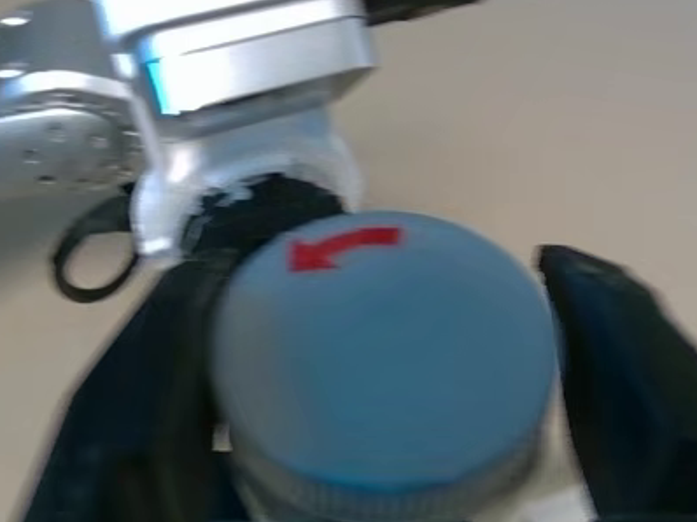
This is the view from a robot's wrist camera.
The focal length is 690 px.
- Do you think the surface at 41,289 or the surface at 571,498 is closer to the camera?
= surface at 571,498
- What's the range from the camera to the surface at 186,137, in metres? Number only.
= 0.166
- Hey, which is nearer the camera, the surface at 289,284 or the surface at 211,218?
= surface at 289,284
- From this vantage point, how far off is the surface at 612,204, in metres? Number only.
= 0.388
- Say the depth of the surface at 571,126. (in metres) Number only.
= 0.438
